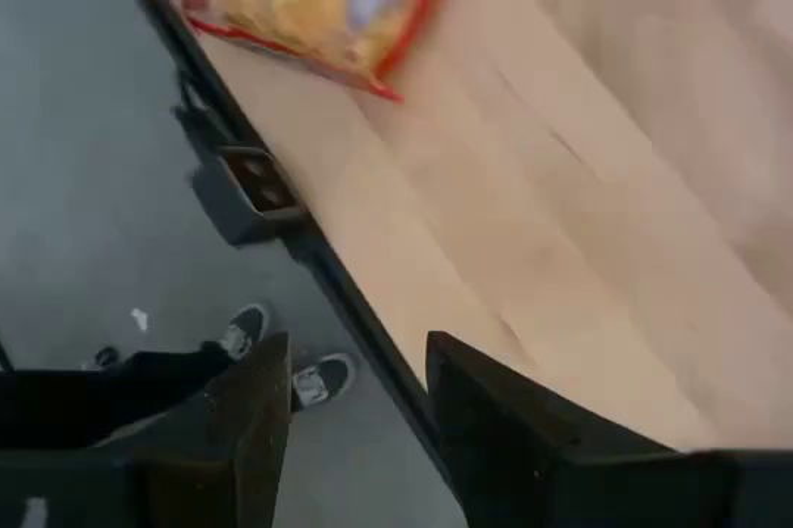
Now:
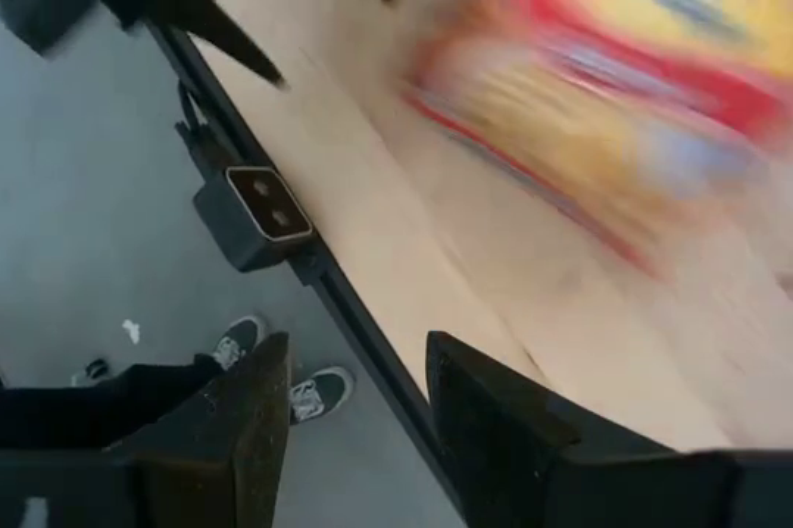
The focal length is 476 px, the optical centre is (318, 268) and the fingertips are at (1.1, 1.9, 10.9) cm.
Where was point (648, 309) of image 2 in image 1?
[618, 283]
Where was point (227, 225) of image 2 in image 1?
[221, 205]
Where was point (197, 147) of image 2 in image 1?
[195, 131]
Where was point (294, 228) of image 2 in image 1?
[283, 204]
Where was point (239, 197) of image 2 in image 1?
[232, 177]
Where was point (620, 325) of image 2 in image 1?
[593, 300]
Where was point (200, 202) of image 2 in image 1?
[197, 182]
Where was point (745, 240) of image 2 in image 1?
[701, 205]
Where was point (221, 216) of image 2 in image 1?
[216, 196]
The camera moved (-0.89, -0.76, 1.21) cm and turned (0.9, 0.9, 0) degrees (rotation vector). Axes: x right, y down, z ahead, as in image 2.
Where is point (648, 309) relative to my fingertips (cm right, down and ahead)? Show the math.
In image 1: (618, 283)
Lens distortion: small
With the camera's turn undone = (618, 283) rotated by (-0.9, -0.9, 0) degrees = (608, 290)
Disparity in x = 608 - 648 = -40 px
Pixels from centre = 608 - 318 = 290 px
Depth = (focal length * move right - pixels from centre * move ahead) / disparity = (476 * (-0.89) - 290 * 1.21) / (-40) = (-423.64 - 350.9) / (-40) = -774.54 / (-40) = 19.4 cm
Right of the camera: about 13.6 cm
Down from the camera: about 1.7 cm
Offset = (right, down, depth) - fingertips = (13.6, 1.7, 19.4) - (1.1, 1.9, 10.9) = (12.5, -0.2, 8.5) cm
Between the fingers? no
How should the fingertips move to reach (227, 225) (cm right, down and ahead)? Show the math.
In image 1: (221, 205)
Lens distortion: small
With the camera's turn undone = (221, 205) rotated by (-0.9, -0.9, 0) degrees = (213, 212)
Disparity in x = 213 - 227 = -14 px
Pixels from centre = 213 - 318 = -105 px
Depth = (focal length * move right - pixels from centre * move ahead) / disparity = (476 * (-0.89) - (-105) * 1.21) / (-14) = (-423.64 - (-127.05)) / (-14) = -296.59 / (-14) = 21.2 cm
Right of the camera = (x - centre x) * depth / focal length = (227 - 318) * 21.2 / 476 = -4.1 cm
Down from the camera = (y - centre y) * depth / focal length = (225 - 268) * 21.2 / 476 = -1.9 cm
Offset = (right, down, depth) - fingertips = (-4.1, -1.9, 21.2) - (1.1, 1.9, 10.9) = (-5.2, -3.8, 10.3) cm
Between the fingers? no
